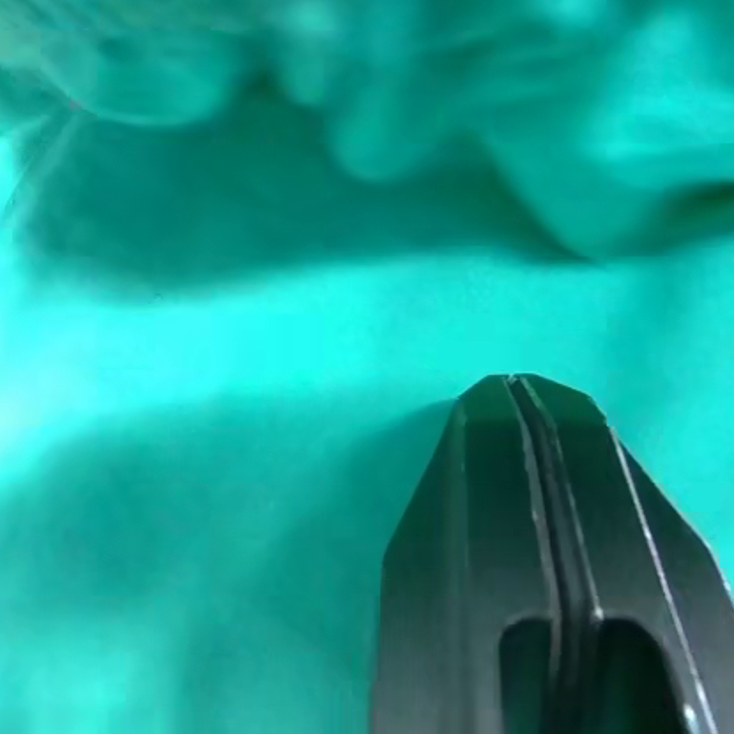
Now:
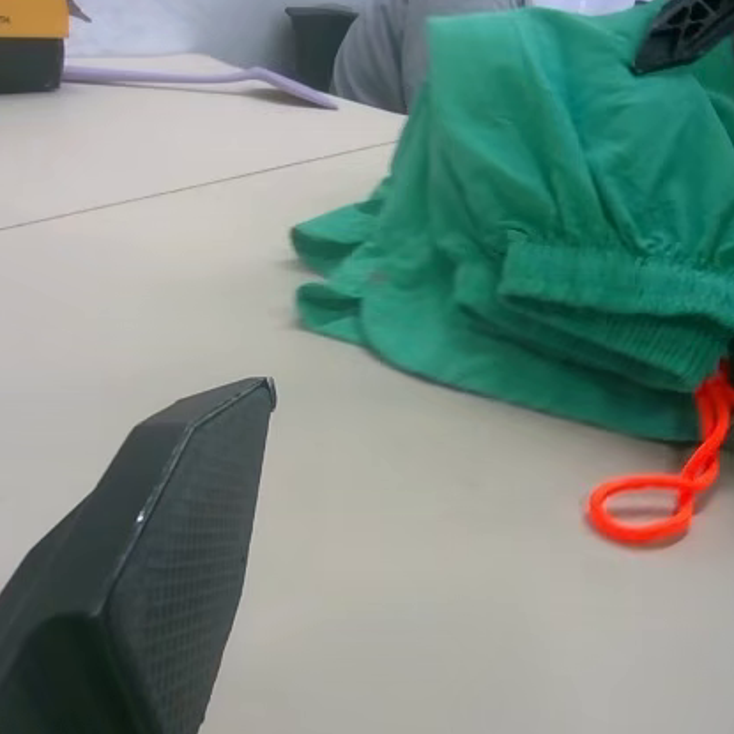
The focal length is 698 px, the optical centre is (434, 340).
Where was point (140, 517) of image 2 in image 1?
on the gripper
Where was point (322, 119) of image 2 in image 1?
out of view
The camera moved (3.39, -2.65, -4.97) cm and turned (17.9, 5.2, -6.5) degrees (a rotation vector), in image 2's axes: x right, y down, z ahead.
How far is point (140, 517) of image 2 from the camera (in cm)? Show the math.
Same point in image 1: it moves with the camera, so can't triangulate
Depth by eye ≈ 6.1 cm
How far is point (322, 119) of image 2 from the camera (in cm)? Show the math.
Same point in image 1: out of view, so can't triangulate
Depth by eye ≈ 76.2 cm
